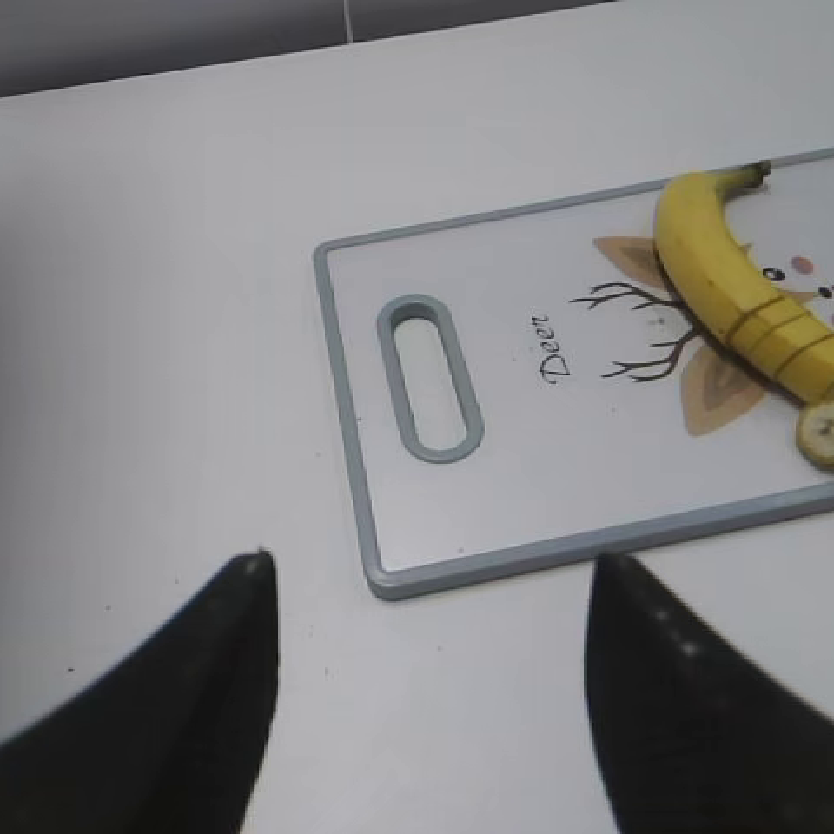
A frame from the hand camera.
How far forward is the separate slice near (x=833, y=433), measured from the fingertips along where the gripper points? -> approximately 0.243 metres
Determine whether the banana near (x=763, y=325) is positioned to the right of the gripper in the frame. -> yes
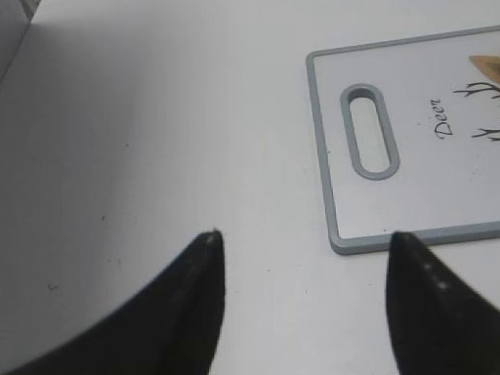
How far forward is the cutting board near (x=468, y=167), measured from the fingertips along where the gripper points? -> approximately 0.260 metres
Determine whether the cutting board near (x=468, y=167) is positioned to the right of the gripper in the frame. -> yes
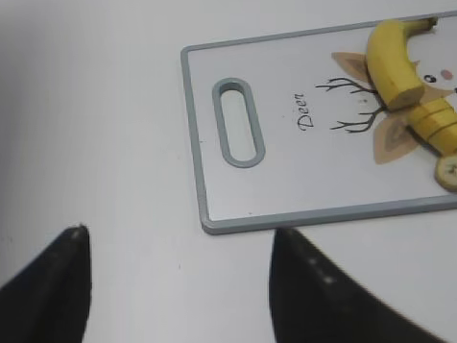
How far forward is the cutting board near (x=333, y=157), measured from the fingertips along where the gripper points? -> approximately 0.293 metres
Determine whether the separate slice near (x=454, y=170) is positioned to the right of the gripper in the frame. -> yes
